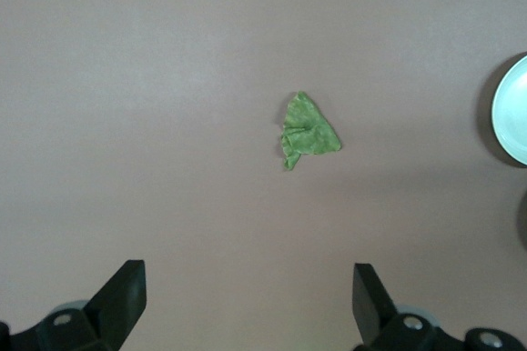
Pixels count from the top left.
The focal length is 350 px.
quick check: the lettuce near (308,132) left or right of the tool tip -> right
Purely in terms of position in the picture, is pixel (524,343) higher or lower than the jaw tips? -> lower
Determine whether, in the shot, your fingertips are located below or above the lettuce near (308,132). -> below
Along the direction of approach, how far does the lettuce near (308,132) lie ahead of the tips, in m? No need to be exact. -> 0.43 metres
